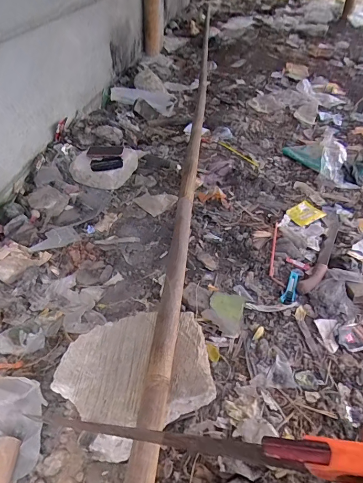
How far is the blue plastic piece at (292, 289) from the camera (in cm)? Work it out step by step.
Edge pixels: (299, 269), (285, 304)
Physical size ≈ 10.5 cm
Apparent size = sqrt((299 - 285)^2 + (304 - 269)^2) = 38 px
Focal length ≈ 350 px
Distance from the camera = focal length * physical size / apparent size = 350 * 10.5 / 38 = 96.7 cm
